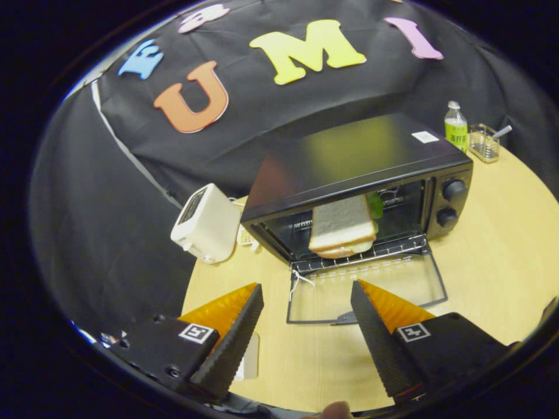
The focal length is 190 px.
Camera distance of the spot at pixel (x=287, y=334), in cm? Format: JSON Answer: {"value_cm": 26.6}
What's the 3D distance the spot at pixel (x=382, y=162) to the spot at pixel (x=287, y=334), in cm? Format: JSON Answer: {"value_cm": 35.2}
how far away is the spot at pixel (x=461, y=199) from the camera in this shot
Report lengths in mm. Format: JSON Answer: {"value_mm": 156}
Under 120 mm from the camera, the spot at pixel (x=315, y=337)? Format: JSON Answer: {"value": false}
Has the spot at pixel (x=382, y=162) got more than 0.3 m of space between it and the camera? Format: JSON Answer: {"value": false}
